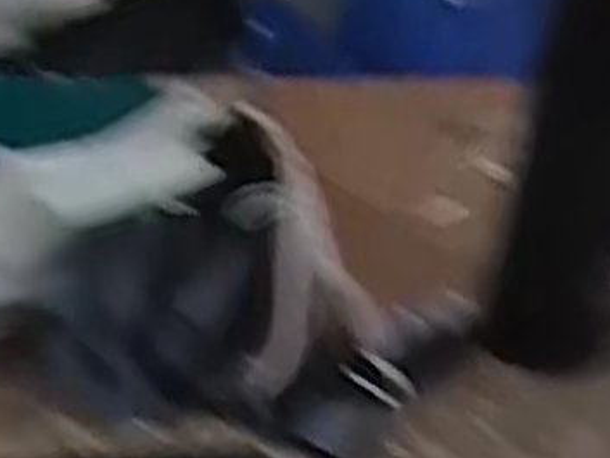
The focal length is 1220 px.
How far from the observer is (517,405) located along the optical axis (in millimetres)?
544

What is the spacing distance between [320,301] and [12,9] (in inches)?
9.04

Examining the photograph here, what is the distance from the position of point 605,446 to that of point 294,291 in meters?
0.156

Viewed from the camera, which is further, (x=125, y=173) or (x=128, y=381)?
(x=125, y=173)

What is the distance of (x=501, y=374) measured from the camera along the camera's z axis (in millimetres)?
573

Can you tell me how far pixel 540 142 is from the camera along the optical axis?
560 mm

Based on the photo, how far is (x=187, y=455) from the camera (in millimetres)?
470

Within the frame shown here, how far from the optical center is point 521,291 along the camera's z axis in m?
0.595

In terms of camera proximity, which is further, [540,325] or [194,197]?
[540,325]

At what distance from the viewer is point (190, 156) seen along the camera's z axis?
22.24 inches

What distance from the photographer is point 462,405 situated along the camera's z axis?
20.96 inches

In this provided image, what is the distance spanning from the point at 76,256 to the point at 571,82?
229 mm

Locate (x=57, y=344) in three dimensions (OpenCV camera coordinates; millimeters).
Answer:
(-102, 48, 499)

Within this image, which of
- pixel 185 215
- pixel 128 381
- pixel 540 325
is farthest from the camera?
pixel 540 325

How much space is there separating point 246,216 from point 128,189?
2.47 inches

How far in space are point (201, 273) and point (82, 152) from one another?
3.26 inches

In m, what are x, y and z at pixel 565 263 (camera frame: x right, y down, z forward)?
(0.126, 0.017, 0.595)

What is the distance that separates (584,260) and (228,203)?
0.602 ft

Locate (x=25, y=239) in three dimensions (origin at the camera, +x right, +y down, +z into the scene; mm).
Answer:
(-123, 5, 531)

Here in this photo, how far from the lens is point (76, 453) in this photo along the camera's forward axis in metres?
0.458

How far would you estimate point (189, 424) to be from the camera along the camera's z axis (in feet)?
1.597

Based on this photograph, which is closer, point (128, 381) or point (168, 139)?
point (128, 381)

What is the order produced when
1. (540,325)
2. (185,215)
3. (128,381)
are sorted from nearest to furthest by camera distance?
(128,381), (185,215), (540,325)
